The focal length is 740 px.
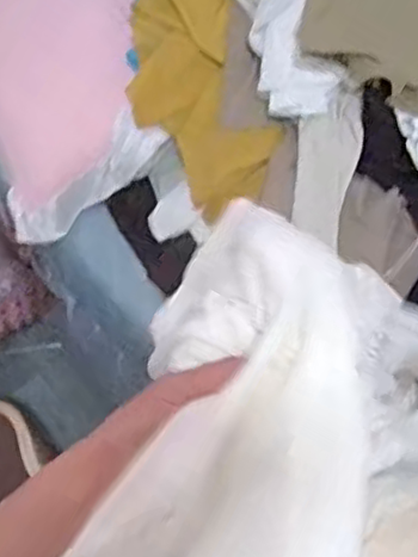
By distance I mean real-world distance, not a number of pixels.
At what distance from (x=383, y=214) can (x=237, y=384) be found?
1.617ft

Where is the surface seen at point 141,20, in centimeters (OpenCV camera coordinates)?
(-8.1, -31.4, 91.3)

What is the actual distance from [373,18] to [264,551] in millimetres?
614

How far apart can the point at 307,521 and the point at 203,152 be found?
62.8 centimetres

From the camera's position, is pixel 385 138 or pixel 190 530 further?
pixel 385 138

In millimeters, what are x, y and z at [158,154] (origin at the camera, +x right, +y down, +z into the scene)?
(-63, -158, 947)

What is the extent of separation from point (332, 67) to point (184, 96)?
19.9 centimetres

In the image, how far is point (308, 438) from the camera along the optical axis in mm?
364

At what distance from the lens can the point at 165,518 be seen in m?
0.378

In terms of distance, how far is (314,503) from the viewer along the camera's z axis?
0.360 m

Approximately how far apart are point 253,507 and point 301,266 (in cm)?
13.3

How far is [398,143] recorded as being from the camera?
79.5cm

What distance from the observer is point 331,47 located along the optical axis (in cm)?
80.6

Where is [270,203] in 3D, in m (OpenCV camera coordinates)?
(0.074, -0.090, 0.879)

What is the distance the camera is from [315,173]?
848 mm

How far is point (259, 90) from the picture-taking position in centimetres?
85.8

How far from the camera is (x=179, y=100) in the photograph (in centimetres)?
92.4

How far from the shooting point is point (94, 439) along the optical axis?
1.416 ft

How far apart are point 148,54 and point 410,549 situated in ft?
2.126
